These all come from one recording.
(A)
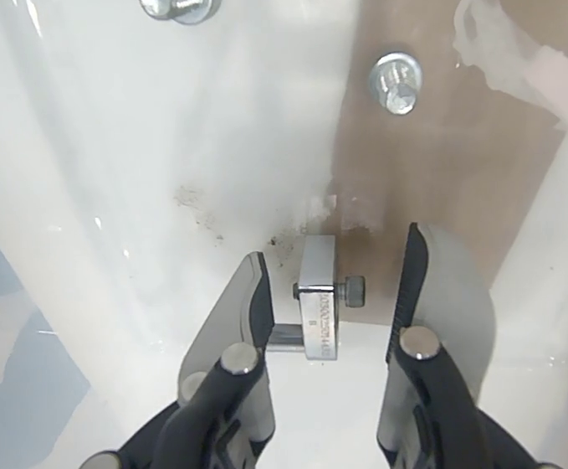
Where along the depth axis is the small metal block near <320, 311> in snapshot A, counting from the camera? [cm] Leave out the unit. 11.5
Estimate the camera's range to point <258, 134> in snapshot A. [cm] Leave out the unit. 11.3
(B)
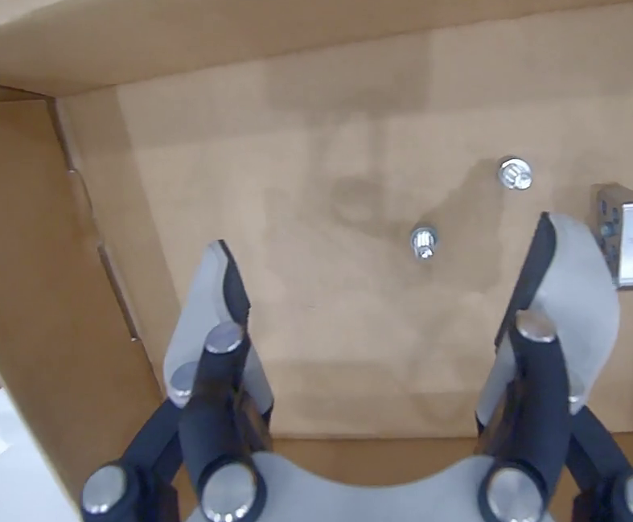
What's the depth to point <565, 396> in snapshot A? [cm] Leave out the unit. 15.5
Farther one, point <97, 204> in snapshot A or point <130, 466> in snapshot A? point <97, 204> in snapshot A
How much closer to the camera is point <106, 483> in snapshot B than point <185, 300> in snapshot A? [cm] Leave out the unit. 7.4
